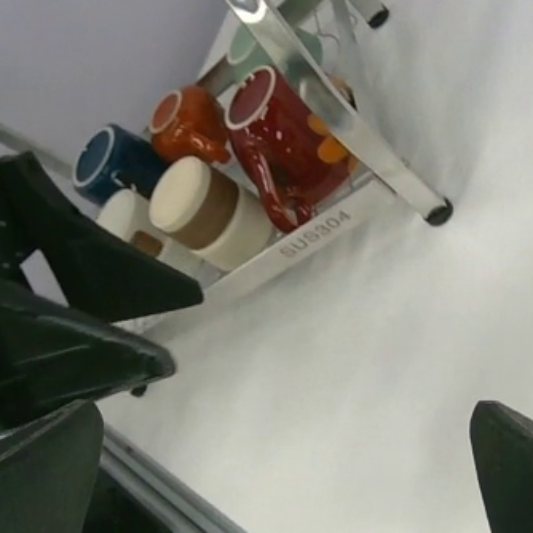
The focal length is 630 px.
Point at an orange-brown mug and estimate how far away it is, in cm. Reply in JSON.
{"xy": [189, 125], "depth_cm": 60.4}
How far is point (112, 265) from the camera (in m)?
0.340
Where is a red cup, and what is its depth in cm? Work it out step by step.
Position in the image: (284, 146)
Endpoints: (233, 97), (321, 200)
Size in the image = √((321 − 233)² + (200 − 97)²) = 135 px
Actual size ≈ 10.6 cm
Depth = focal length × actual size / size in the image = 630 × 10.6 / 135 = 49.5 cm
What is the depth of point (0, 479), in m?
0.098
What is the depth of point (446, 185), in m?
0.494
